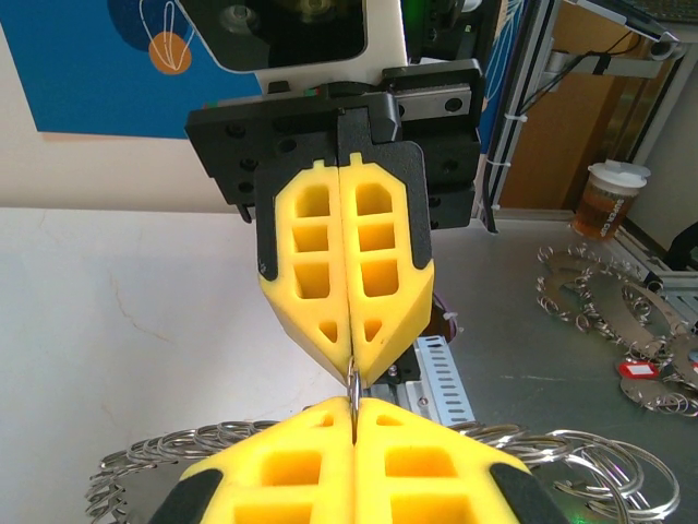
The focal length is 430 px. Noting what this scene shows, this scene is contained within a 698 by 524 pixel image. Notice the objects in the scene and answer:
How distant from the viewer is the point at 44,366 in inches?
18.81

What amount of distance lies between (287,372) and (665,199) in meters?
2.586

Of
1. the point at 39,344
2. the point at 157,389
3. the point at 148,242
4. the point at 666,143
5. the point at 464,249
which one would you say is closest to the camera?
the point at 157,389

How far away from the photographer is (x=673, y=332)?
0.590 m

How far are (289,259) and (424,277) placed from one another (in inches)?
1.50

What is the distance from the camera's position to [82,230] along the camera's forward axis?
0.697m

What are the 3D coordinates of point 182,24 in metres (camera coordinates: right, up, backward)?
(-0.247, 0.349, -0.627)

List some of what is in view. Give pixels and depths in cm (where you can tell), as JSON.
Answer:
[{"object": "paper cup", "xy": [605, 199], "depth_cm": 77.0}, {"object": "thin silver keyring", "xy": [352, 390]}]

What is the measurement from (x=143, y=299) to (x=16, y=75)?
0.412 metres

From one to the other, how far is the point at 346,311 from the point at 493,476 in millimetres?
61

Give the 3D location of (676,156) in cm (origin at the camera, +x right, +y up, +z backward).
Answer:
(172.2, 55.1, -223.5)

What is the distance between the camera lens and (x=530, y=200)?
40.47 inches

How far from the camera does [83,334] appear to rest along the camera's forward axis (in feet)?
1.708

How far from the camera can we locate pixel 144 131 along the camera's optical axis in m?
0.712

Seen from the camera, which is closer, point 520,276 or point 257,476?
point 257,476

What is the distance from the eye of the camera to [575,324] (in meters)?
0.606

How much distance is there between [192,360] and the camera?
502 millimetres

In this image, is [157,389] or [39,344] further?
[39,344]
